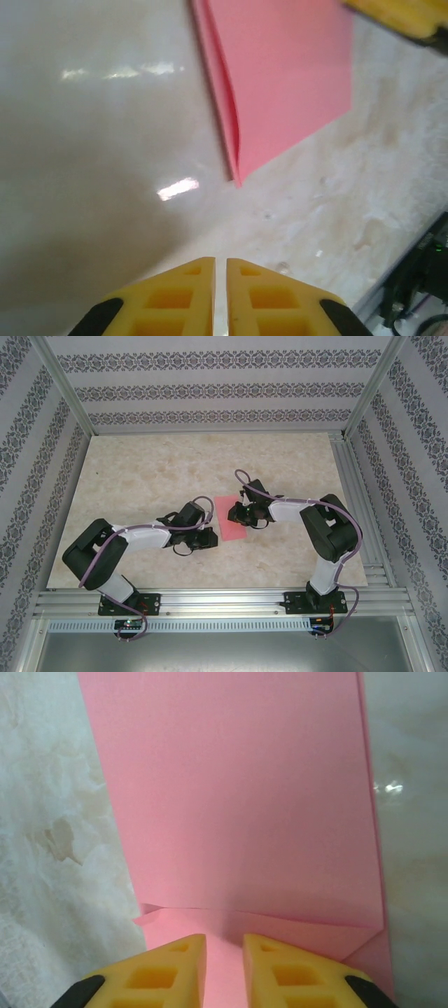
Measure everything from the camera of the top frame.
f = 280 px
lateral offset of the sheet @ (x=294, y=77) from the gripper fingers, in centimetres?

For the sheet @ (x=294, y=77): 3.2 centimetres to the right.

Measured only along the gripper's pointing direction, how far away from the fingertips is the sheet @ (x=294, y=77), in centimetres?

About 5.7 centimetres.

